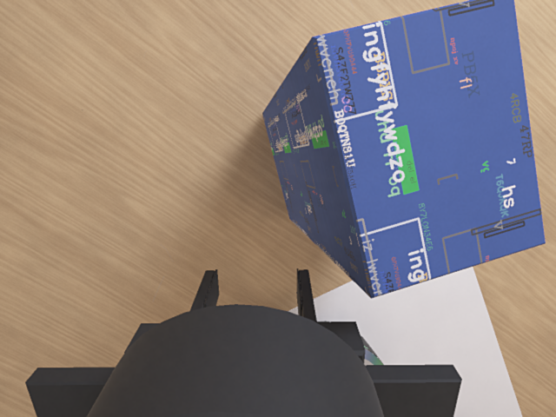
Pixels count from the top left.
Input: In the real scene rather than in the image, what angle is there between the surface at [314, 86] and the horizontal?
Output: 90°
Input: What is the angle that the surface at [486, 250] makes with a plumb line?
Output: 90°
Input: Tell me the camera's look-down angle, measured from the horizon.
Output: 79°
